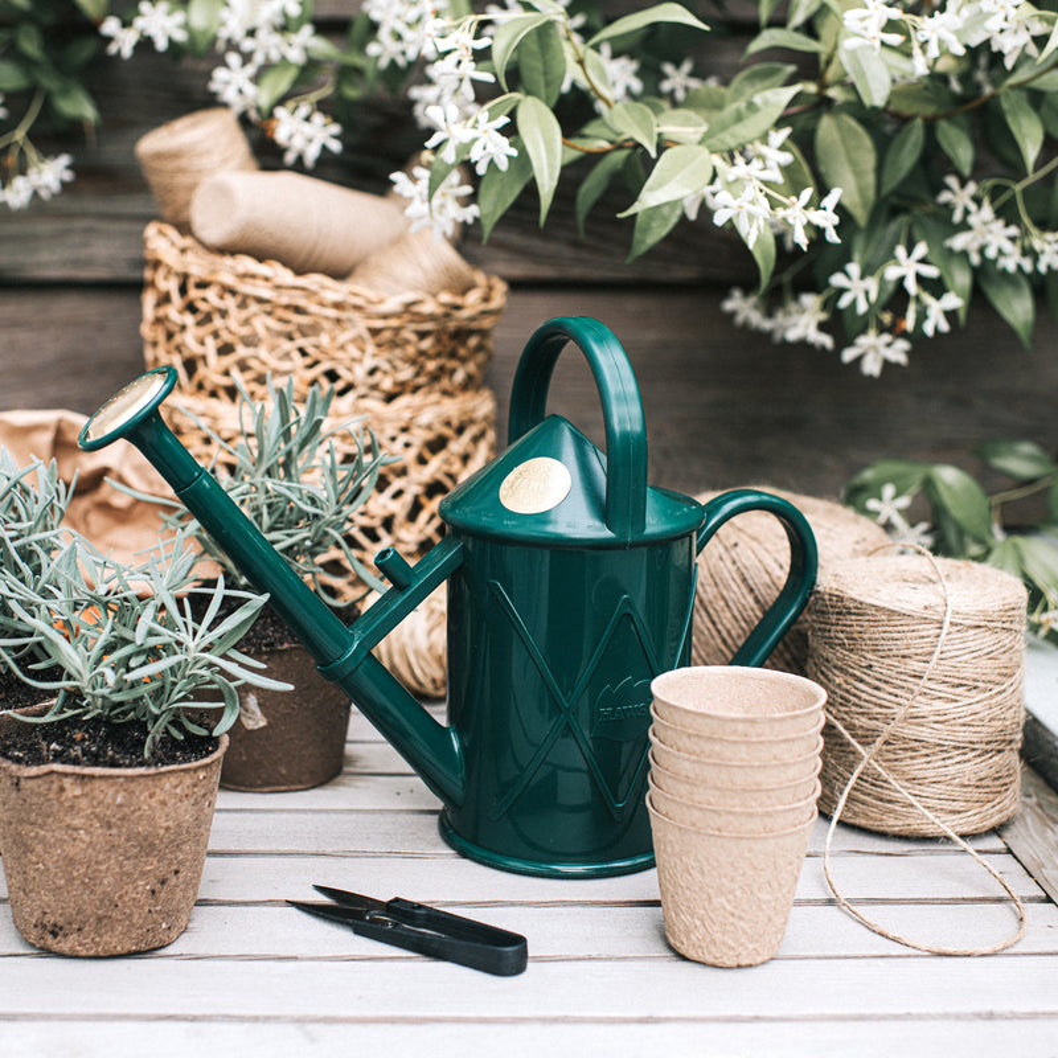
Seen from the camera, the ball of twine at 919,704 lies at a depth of 0.77 meters.
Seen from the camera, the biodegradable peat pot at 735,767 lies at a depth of 0.66 meters.
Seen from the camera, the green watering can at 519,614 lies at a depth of 0.73 meters.
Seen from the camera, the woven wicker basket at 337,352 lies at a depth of 0.91 meters.
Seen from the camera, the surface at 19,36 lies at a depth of 0.98 meters.
